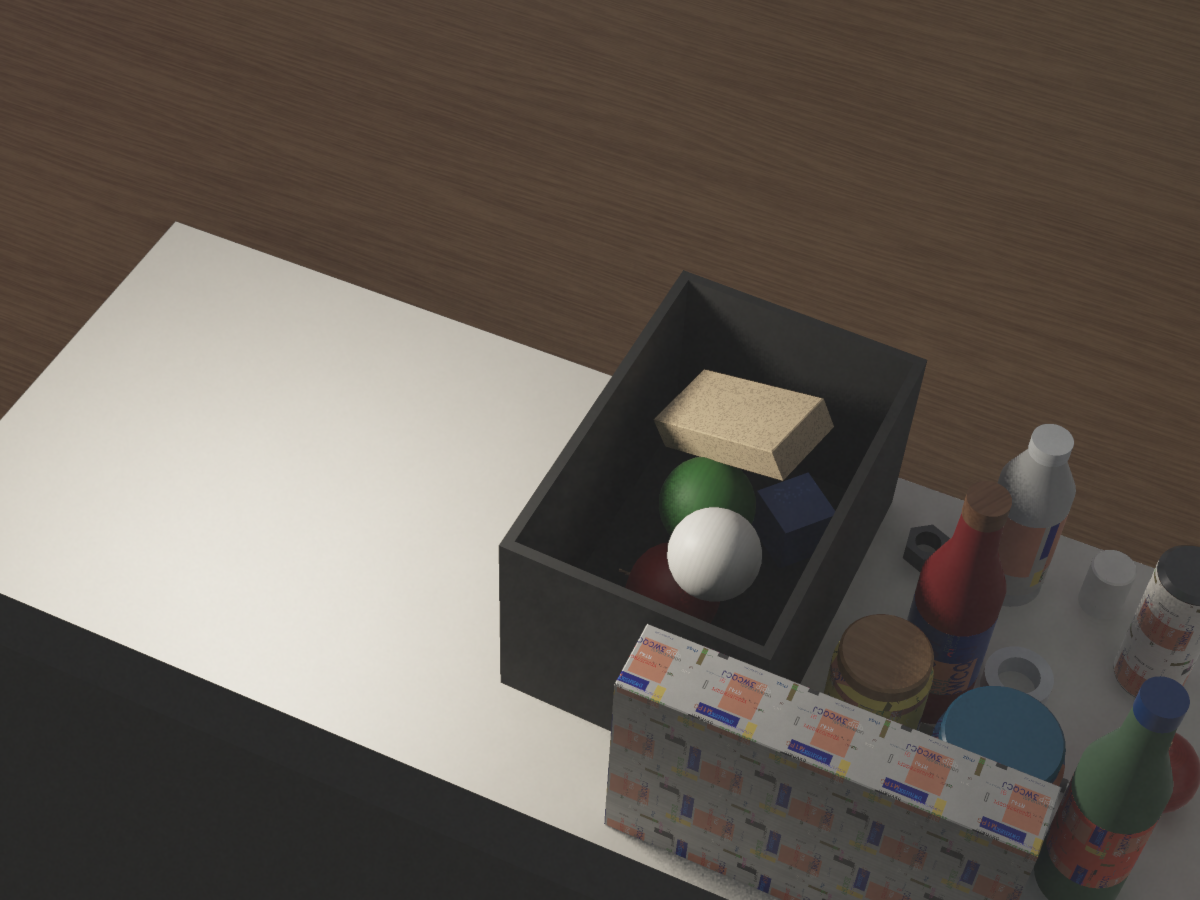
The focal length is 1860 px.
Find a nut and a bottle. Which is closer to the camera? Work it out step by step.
Nut: at (923, 538), depth: about 147.9 cm
Bottle: at (962, 596), depth: about 126.4 cm
Comparison: 126.4 < 147.9
Closer to the camera: bottle
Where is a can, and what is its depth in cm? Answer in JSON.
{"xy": [1164, 623], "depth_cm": 132.3}
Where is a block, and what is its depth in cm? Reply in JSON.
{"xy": [791, 519], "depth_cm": 143.5}
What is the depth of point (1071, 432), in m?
2.83
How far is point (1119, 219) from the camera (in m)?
3.14
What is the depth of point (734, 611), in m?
1.43
